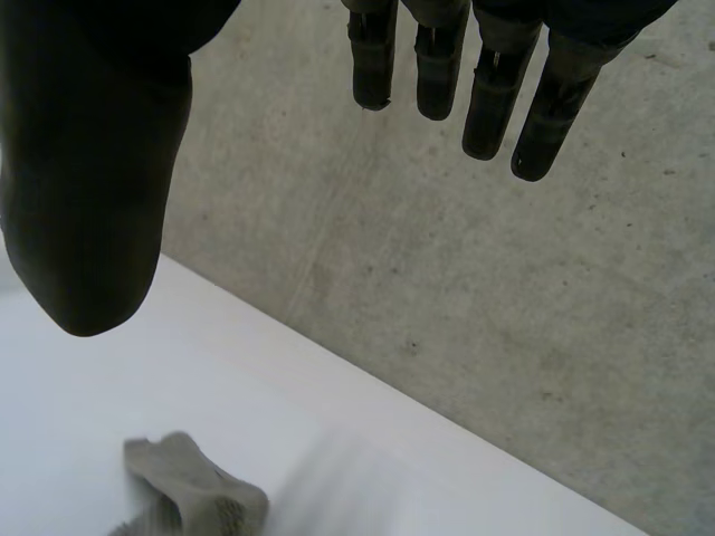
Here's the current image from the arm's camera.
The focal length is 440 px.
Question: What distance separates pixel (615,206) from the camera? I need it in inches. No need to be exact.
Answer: around 23 in

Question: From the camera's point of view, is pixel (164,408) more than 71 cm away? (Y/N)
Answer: N

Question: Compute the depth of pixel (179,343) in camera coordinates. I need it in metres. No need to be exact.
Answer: around 0.56 m

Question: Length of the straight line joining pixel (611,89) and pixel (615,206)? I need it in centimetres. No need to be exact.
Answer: around 15 cm

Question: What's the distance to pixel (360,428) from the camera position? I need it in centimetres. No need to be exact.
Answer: around 57 cm

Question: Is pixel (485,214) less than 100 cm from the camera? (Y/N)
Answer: Y

